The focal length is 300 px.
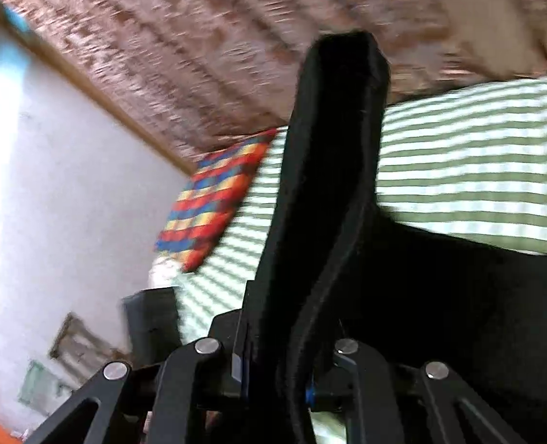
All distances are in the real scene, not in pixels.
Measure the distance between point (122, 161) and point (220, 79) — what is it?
132.1 centimetres

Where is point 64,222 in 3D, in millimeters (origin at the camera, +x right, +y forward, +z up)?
(-1285, 1502, -7)

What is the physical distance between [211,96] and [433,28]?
0.60 meters

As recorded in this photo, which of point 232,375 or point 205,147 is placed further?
point 205,147

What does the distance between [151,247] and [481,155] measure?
186.7 centimetres

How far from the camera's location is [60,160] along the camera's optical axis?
1.47 meters

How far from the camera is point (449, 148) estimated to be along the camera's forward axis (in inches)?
13.69

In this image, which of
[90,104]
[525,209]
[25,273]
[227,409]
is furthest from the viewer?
[90,104]

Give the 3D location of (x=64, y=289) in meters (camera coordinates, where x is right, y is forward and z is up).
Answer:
(-1.311, 1.492, -0.432)

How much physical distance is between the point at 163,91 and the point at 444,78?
751 mm

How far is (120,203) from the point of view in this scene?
5.584 feet

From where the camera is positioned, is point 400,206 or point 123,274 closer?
point 400,206

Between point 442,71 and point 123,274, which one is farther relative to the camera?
point 123,274

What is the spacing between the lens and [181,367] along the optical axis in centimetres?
6.9

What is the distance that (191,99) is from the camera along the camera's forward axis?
2.603ft

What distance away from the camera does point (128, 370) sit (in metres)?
0.07

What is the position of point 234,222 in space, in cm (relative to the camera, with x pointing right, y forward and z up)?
(-9.5, 71.3, -0.2)

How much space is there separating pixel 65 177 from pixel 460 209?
6.364 feet

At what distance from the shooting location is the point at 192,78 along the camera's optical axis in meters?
0.70

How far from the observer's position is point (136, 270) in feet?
5.80

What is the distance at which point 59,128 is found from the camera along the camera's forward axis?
1.45 meters

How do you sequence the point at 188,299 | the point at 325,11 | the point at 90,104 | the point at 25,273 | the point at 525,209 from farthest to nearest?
the point at 90,104 → the point at 25,273 → the point at 188,299 → the point at 325,11 → the point at 525,209

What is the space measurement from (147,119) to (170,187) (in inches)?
37.61
